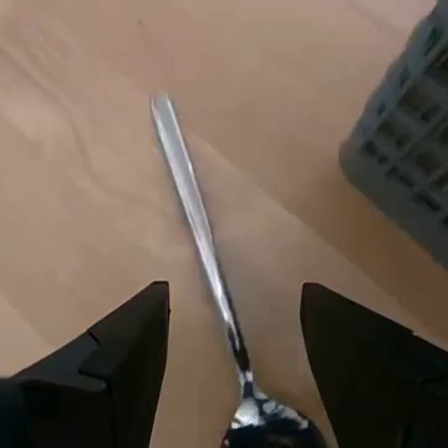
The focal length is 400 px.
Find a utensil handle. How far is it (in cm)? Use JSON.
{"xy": [168, 131], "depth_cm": 16.2}
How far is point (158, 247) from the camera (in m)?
0.149
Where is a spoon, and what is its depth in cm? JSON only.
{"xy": [268, 424], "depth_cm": 13.0}
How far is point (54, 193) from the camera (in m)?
0.154
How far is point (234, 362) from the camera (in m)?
0.137
